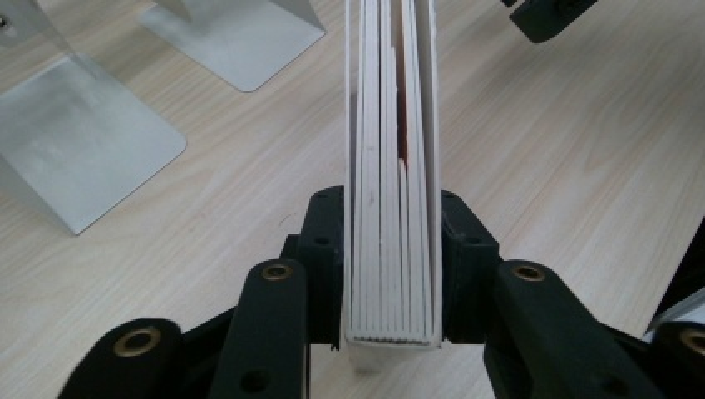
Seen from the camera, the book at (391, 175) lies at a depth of 0.09 meters.
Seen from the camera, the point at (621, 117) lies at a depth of 0.25 meters.
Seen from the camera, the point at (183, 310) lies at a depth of 0.19 meters.
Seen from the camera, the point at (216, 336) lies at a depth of 0.07 meters.
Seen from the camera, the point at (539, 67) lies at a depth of 0.27 meters.
